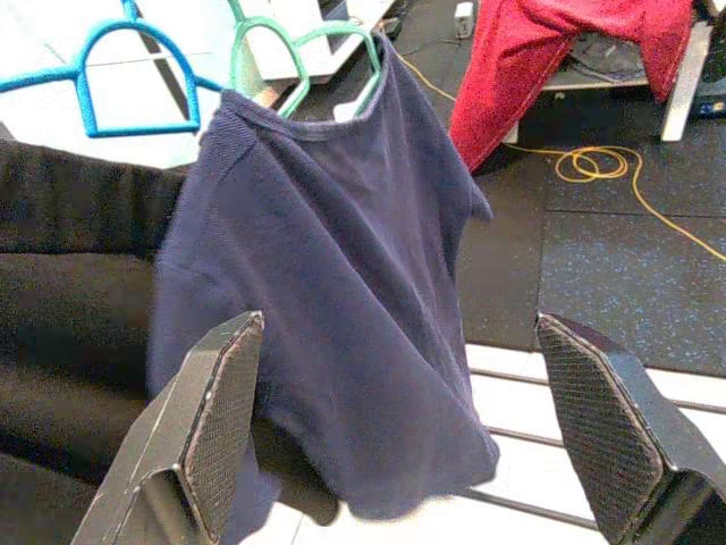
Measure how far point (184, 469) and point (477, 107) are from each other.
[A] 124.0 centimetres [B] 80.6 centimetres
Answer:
[A] 124.0 centimetres
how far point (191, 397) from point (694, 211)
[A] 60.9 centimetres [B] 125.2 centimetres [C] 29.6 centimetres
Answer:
[B] 125.2 centimetres
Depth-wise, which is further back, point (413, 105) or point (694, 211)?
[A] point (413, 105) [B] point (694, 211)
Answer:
[B] point (694, 211)
